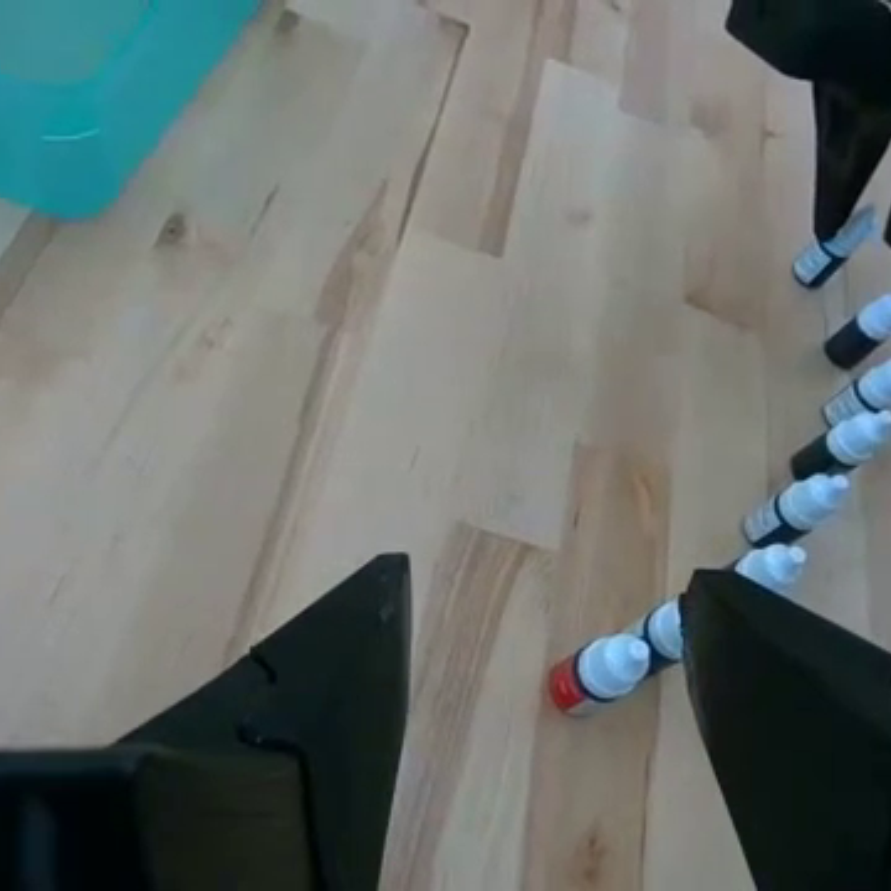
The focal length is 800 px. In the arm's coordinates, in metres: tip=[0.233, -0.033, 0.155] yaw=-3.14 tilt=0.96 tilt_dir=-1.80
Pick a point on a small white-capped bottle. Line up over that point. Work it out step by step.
Small white-capped bottle: pixel (867, 330)
Spot straight below the gripper: (350, 792)
Gap right in the image ≈ 0.211 m
Gap up in the image ≈ 0.202 m
Image right, in the arm's axes = (cos(yaw), sin(yaw)) = (cos(-3.14), sin(-3.14)) = (-1.000, -0.002)
Image up, in the arm's axes = (-sin(yaw), cos(yaw)) = (0.002, -1.000)
Move = gap right × image right + gap up × image up = 0.211 × (-1.000, -0.002) + 0.202 × (0.002, -1.000) = (-0.211, -0.202) m
New position = tip + move = (0.233, -0.033) + (-0.211, -0.202) = (0.022, -0.235) m
Length of the move = √((-0.211)² + (-0.202)²) = 0.292 m
Lined up to begin with (within 0.02 m)? 0.292 ≥ 0.02, so no
